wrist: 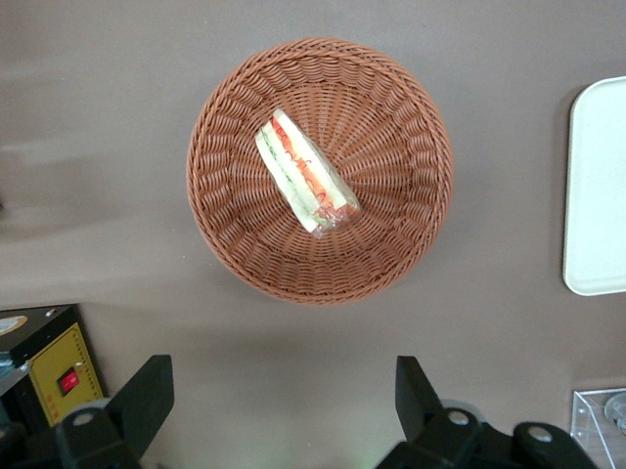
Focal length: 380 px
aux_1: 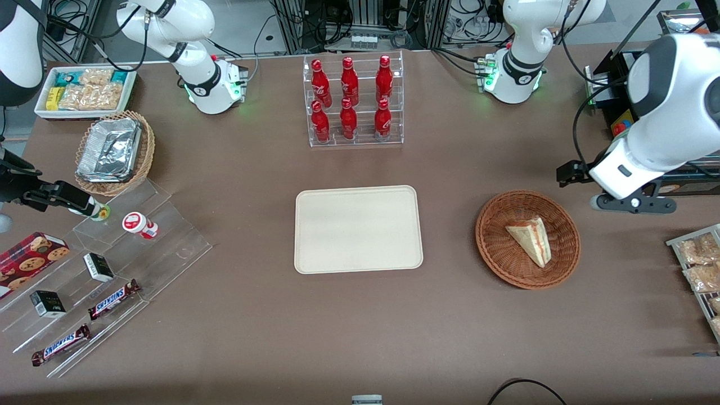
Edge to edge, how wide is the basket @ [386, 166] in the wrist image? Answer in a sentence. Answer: Side to side, the width of the basket @ [386, 166] in the wrist image is about 28.6 cm.
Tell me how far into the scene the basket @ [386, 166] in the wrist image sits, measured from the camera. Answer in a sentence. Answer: The distance between the lens and the basket @ [386, 166] in the wrist image is 44.5 cm.
